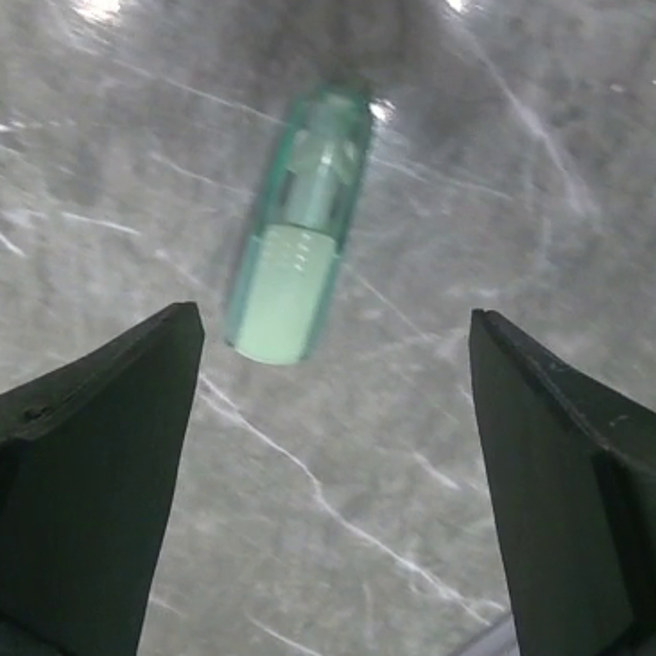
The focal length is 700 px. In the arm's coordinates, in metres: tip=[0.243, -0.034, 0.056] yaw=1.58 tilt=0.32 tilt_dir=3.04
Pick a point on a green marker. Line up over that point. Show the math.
Green marker: pixel (285, 278)
Where the gripper would land: (335, 225)
Offset right in the image ≈ -0.013 m
Offset up in the image ≈ -0.016 m
Image right, in the arm's axes = (cos(yaw), sin(yaw)) = (cos(1.58), sin(1.58)) = (-0.009, 1.000)
Image up, in the arm's axes = (-sin(yaw), cos(yaw)) = (-1.000, -0.009)
Move = offset right * image right + offset up * image up = -0.013 * (-0.009, 1.000) + (-0.016) * (-1.000, -0.009) = (0.016, -0.013) m
Target = tip + move = (0.243, -0.034) + (0.016, -0.013) = (0.259, -0.047) m
Length of the move = sqrt(0.016^2 + (-0.013)^2) = 0.021 m
Lined up before moving (within 0.02 m)? 0.021 >= 0.02, so no
